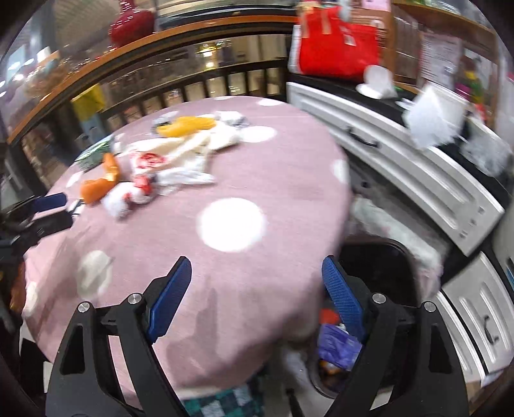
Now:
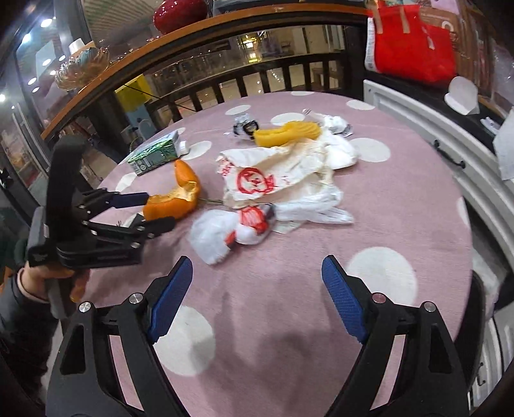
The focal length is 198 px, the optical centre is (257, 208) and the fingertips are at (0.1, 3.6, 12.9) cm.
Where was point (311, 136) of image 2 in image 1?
[204, 128]
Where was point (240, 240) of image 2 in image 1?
[132, 199]
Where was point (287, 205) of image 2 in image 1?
[164, 173]
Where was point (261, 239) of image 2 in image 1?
[149, 198]
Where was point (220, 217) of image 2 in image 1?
[124, 186]
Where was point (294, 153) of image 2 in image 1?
[186, 141]
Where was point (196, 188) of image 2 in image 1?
[117, 172]
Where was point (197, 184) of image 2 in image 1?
[117, 169]
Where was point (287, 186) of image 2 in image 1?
[170, 162]
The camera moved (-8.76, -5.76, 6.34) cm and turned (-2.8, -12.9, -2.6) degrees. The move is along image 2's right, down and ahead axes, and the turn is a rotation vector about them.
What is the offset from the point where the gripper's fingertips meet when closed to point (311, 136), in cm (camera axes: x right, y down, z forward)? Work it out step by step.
Match in image 1: (204, 128)
Lens distortion: too large to triangulate
Estimated depth ≈ 25.5 cm
Right of the camera ≈ 7.4 cm
Down from the camera ≈ -10.0 cm
Offset = (right, down, depth) − fingertips = (7.4, -10.0, 25.5) − (0.1, 3.6, 12.9) = (7.3, -13.6, 12.6) cm
Would closing now pinch that exact spot? no
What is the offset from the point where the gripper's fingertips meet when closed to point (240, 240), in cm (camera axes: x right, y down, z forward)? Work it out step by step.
Match in image 1: (132, 199)
Lens distortion: too large to triangulate
Estimated depth ≈ 17.7 cm
Right of the camera = (x − centre x) × depth / focal length = (240 − 257) × 17.7 / 198 = -1.5 cm
Down from the camera = (y − centre y) × depth / focal length = (240 − 208) × 17.7 / 198 = 2.9 cm
Offset = (right, down, depth) − fingertips = (-1.5, 2.9, 17.7) − (0.1, 3.6, 12.9) = (-1.6, -0.7, 4.8) cm
Would closing now pinch that exact spot? no
